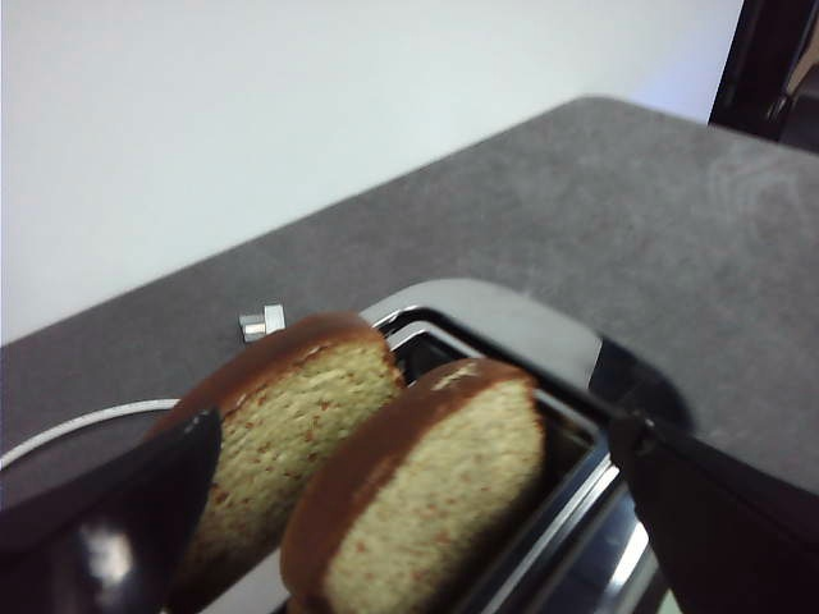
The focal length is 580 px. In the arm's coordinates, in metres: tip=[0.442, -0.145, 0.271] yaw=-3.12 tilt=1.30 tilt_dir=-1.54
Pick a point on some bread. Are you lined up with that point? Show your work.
Bread: at (411, 499)
Where the gripper would land if lowered straight down: (428, 583)
Offset right in the picture ≈ -0.004 m
Offset up in the picture ≈ 0.011 m
Picture right, in the arm's axes = (cos(yaw), sin(yaw)) = (cos(-3.12), sin(-3.12)) = (-1.000, -0.022)
Picture up, in the arm's axes = (-sin(yaw), cos(yaw)) = (0.022, -1.000)
Move = offset right · picture right + offset up · picture up = -0.004 · (-1.000, -0.022) + 0.011 · (0.022, -1.000) = (0.004, -0.011) m
Target = tip + move = (0.442, -0.145) + (0.004, -0.011) = (0.446, -0.156) m
Length of the move = √(0.004² + (-0.011)²) = 0.012 m
Lined up (within 0.02 m)? 0.012 < 0.02, so yes
